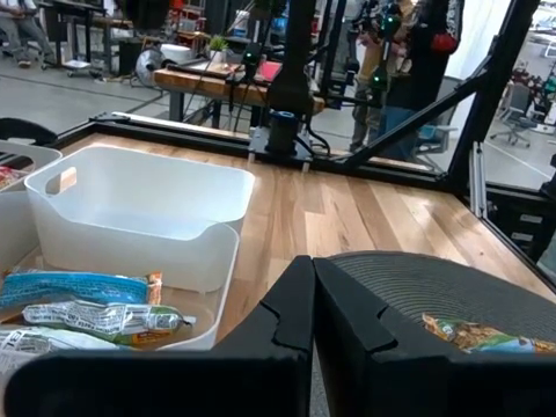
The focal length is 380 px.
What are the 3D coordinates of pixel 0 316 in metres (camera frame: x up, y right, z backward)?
(-0.083, -0.213, -0.287)

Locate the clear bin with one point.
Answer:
[85,304]

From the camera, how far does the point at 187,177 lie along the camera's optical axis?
44.8cm

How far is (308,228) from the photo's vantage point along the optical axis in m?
0.52

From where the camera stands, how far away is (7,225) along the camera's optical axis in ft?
1.03

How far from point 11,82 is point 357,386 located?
4.51 metres

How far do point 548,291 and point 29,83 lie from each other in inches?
173.61

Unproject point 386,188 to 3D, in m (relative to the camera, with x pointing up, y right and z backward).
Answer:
(0.040, 0.215, -0.742)

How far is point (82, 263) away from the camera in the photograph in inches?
13.33

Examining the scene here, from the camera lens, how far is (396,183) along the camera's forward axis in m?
0.79

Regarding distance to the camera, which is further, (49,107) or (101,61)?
(101,61)

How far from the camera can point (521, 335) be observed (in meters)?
0.38

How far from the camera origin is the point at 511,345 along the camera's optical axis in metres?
0.33

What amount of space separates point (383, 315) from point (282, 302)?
0.064 ft

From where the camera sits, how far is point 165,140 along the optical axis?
771 mm

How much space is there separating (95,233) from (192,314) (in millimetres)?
109

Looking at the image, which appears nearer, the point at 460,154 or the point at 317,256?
the point at 317,256

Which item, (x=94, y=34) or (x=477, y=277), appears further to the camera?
(x=94, y=34)
